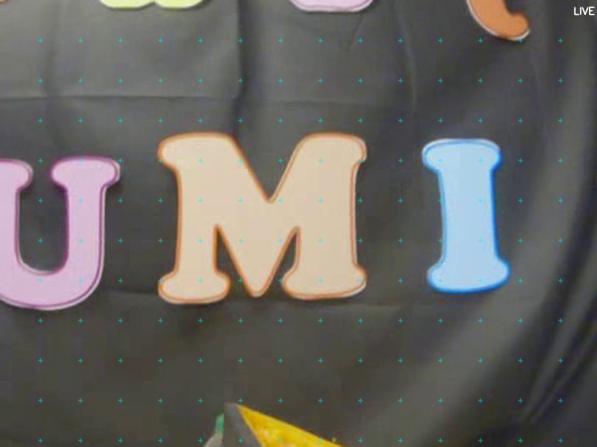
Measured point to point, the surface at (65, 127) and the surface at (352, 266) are 0.559 metres apart.
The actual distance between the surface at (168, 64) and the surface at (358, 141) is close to 0.362 metres.
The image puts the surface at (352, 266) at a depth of 0.807 metres.
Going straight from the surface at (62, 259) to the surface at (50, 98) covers 0.334 metres.
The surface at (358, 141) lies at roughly 0.819 metres from the camera.
